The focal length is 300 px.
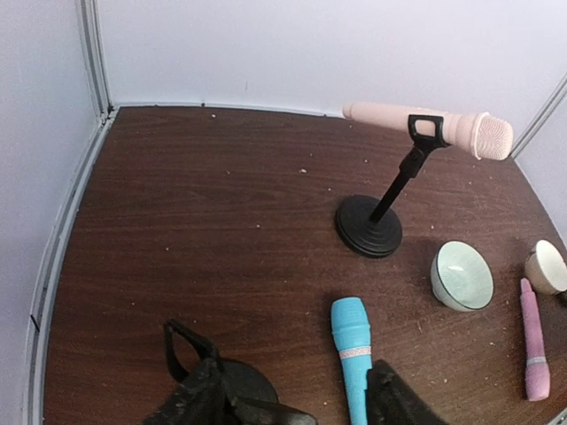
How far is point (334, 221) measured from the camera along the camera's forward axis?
0.452 m

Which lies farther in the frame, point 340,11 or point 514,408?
point 340,11

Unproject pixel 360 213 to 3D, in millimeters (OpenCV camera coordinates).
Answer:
(106, -12, 447)

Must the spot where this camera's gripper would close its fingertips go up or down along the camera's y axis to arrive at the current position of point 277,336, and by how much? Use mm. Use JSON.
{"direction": "down", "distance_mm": 83}

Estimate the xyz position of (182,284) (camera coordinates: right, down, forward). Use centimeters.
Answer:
(-13.4, 7.8, 34.6)

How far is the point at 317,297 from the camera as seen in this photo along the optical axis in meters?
0.374

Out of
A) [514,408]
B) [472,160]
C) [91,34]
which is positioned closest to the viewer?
[514,408]

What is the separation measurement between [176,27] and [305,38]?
0.800ft

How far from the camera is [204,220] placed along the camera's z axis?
1.333ft

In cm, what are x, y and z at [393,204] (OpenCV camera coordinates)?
(18.1, -2.9, 50.3)

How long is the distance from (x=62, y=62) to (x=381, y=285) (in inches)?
24.32

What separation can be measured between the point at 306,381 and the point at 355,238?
0.688ft

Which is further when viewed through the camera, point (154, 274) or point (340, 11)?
point (340, 11)

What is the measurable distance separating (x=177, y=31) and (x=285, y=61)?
22.0cm

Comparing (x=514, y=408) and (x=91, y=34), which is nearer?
(x=514, y=408)

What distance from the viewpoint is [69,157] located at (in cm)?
42.0

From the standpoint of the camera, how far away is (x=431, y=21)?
0.474 metres

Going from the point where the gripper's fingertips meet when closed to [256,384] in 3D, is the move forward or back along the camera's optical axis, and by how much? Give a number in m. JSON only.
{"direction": "forward", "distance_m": 0.191}

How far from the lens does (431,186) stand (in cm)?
56.2

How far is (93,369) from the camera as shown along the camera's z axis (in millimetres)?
258

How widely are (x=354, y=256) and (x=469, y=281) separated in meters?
0.188

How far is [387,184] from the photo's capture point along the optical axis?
531mm

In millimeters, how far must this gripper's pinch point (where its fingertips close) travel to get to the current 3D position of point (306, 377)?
253

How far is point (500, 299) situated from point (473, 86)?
0.521 meters

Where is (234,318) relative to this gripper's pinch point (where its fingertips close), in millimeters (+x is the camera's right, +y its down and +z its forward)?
(-68, 62, 243)

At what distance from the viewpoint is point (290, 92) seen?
0.594 meters

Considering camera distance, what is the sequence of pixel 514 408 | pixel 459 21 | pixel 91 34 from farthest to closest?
pixel 459 21 > pixel 91 34 > pixel 514 408
